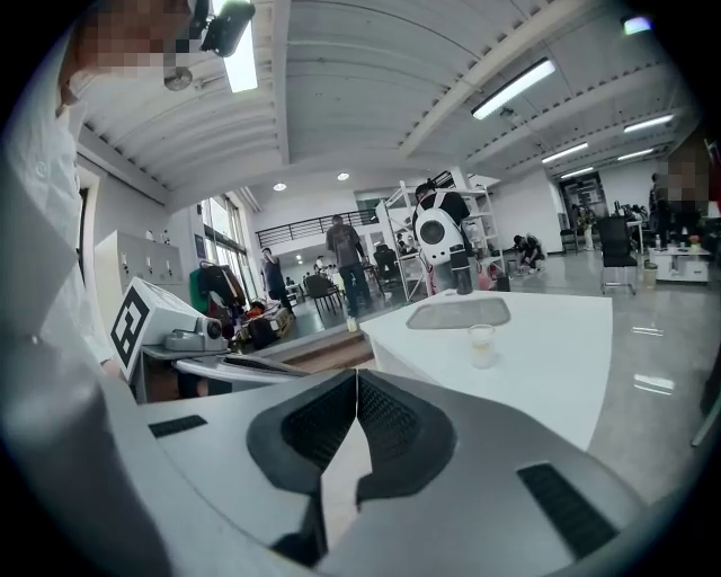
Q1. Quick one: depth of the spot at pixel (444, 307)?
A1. 708 millimetres

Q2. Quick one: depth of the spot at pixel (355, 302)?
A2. 2801 millimetres

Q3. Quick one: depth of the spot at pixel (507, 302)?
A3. 543 millimetres

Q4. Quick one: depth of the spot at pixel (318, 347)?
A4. 2096 millimetres

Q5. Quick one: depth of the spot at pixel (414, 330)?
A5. 589 millimetres

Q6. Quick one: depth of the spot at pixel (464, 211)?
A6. 1284 millimetres

